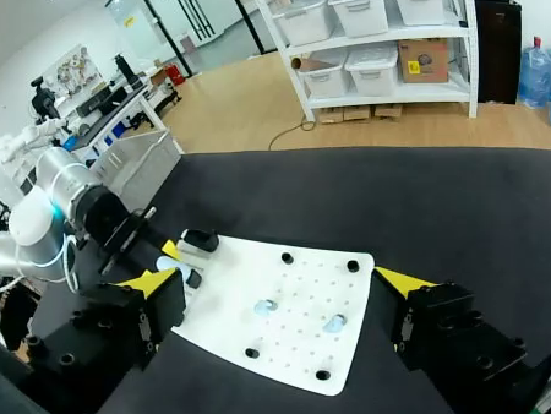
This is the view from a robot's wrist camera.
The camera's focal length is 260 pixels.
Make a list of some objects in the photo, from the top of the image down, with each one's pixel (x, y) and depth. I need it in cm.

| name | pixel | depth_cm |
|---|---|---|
| white metal shelf | [397, 30] | 110.2 |
| cardboard box | [421, 60] | 128.9 |
| white plastic bin | [372, 69] | 132.9 |
| white plastic bin | [328, 82] | 156.5 |
| white metal shelf | [457, 88] | 127.1 |
| cardboard box | [382, 110] | 156.8 |
| cardboard box | [360, 112] | 164.7 |
| cardboard box | [326, 115] | 178.1 |
| white perforated board | [292, 316] | 25.2 |

